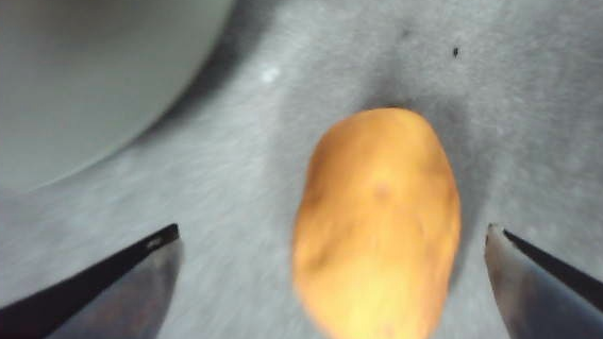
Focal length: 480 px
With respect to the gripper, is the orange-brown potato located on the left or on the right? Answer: right
